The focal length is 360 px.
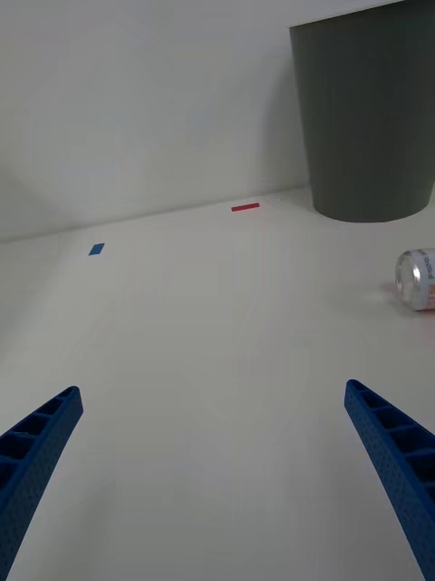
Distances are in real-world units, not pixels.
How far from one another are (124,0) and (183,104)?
142 mm

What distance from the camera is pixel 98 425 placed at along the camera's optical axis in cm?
27.8

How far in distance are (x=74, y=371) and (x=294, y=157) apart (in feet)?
1.533

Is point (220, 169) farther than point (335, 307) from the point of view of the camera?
Yes

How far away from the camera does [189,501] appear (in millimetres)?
218

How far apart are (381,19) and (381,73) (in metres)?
0.046

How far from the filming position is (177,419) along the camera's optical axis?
0.269 metres

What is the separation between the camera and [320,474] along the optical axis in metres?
0.217

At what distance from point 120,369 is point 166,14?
46.8 centimetres

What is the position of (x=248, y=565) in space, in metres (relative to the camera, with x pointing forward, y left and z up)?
(0.185, -0.017, -0.143)

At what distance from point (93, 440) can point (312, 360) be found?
18.1 cm

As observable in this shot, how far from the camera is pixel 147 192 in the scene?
1.993ft

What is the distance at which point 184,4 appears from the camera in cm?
46.8

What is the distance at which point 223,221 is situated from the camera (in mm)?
556

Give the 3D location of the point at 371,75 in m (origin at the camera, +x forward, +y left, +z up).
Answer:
(0.361, -0.159, 0.221)

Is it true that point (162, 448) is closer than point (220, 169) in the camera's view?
Yes

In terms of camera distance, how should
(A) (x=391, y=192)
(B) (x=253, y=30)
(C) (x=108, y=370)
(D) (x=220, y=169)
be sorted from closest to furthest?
(C) (x=108, y=370) → (A) (x=391, y=192) → (B) (x=253, y=30) → (D) (x=220, y=169)

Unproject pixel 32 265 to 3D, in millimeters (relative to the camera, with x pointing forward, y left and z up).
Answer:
(549, 285, 42)

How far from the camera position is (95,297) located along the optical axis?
43.8 cm

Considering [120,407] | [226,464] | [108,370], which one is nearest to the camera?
[226,464]

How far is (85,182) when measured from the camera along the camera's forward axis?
0.595 metres

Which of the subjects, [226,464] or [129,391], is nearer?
[226,464]

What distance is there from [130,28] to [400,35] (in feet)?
1.135
